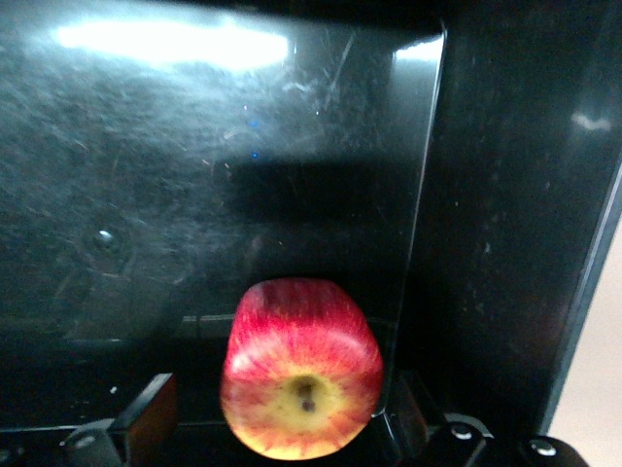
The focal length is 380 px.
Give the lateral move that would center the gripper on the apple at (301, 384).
right 0.006 metres
